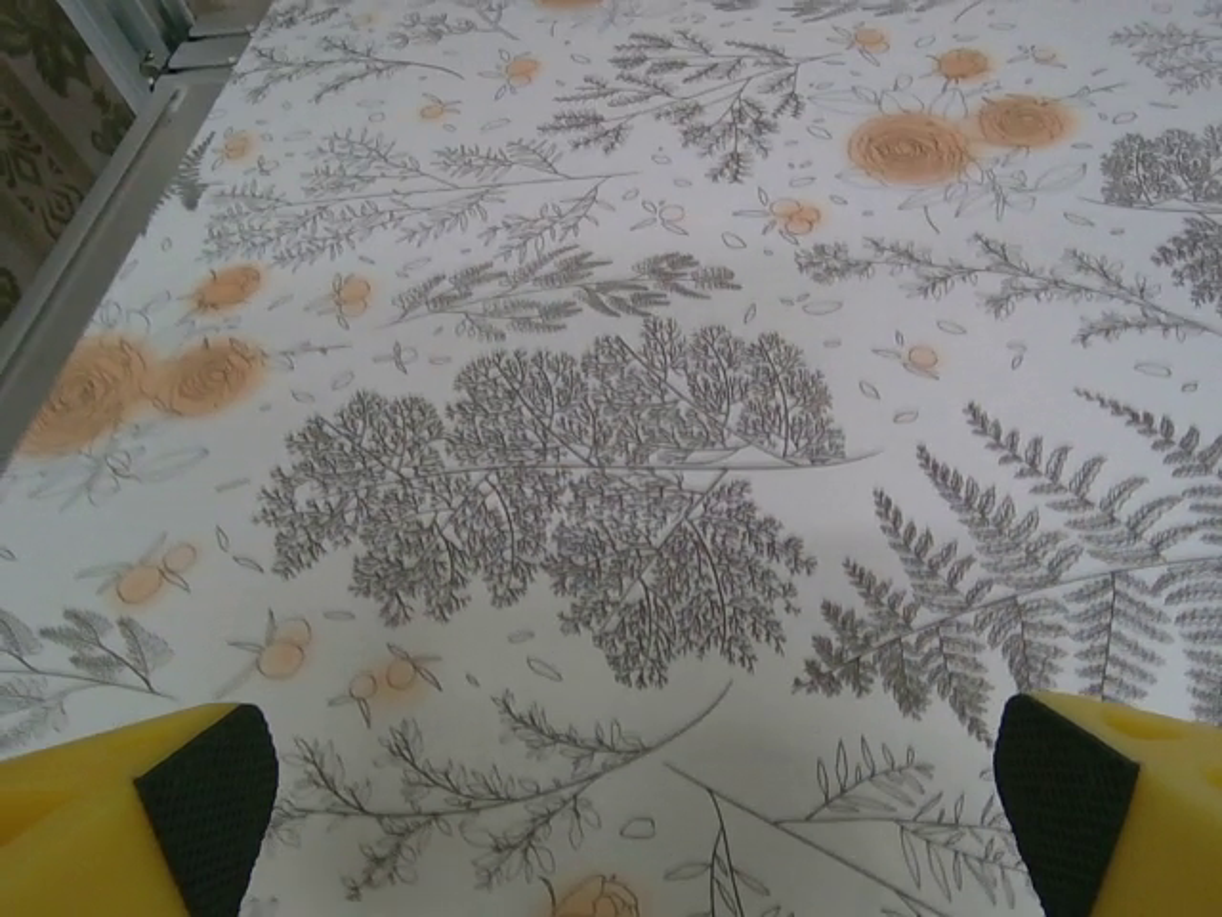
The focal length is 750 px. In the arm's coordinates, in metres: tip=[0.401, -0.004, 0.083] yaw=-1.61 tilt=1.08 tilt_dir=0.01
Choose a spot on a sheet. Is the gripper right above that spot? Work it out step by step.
Sheet: pixel (621, 411)
Going straight down, the gripper lands at: (659, 828)
Offset right in the image ≈ -0.006 m
Offset up in the image ≈ 0.104 m
Image right, in the arm's axes = (cos(yaw), sin(yaw)) = (cos(-1.61), sin(-1.61)) = (-0.039, -0.999)
Image up, in the arm's axes = (-sin(yaw), cos(yaw)) = (0.999, -0.039)
Move = offset right × image right + offset up × image up = -0.006 × (-0.039, -0.999) + 0.104 × (0.999, -0.039) = (0.104, 0.002) m
Target = tip + move = (0.401, -0.004) + (0.104, 0.002) = (0.505, -0.002) m
Length of the move = √(0.104² + 0.002²) = 0.104 m
Lined up (within 0.02 m)? 0.104 ≥ 0.02, so no
